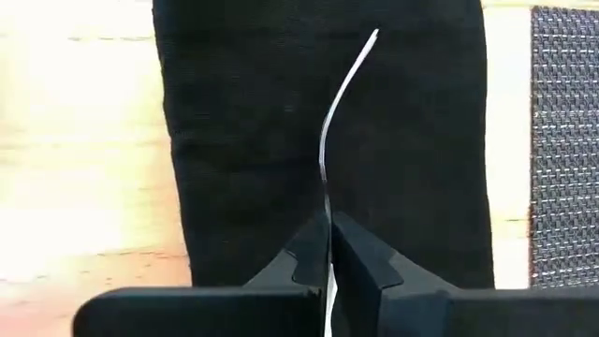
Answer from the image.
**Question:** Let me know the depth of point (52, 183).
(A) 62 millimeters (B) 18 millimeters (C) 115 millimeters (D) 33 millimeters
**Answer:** (C)

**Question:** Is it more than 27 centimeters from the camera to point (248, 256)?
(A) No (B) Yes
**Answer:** (A)

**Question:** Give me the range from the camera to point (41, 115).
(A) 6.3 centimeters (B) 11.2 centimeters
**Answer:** (B)

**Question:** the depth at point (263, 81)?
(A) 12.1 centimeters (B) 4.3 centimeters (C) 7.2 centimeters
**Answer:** (A)

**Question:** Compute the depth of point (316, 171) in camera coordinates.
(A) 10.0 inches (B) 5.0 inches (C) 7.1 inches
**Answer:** (B)

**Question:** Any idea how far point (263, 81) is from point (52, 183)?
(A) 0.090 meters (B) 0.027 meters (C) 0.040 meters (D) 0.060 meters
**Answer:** (A)

